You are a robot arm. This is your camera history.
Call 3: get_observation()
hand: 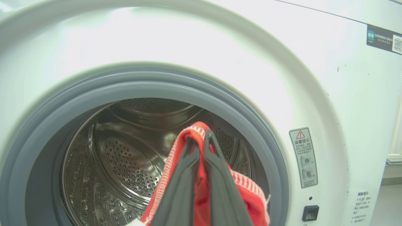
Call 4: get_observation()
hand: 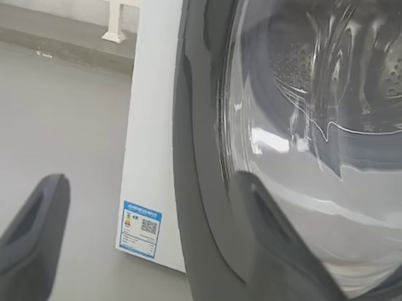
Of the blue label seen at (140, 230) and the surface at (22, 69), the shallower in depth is the blue label seen at (140, 230).
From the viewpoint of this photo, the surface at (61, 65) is 131.2 cm away.
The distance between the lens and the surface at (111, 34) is 137.2 cm.
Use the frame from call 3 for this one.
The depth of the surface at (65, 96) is 16.1 cm.
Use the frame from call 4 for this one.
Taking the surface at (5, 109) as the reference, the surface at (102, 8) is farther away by 39.7 cm.
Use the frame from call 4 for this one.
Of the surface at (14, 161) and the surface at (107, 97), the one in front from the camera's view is the surface at (14, 161).
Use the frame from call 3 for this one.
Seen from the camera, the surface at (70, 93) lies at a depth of 16.1 cm.
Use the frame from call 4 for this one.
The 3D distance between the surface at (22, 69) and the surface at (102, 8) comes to 37.8 cm.
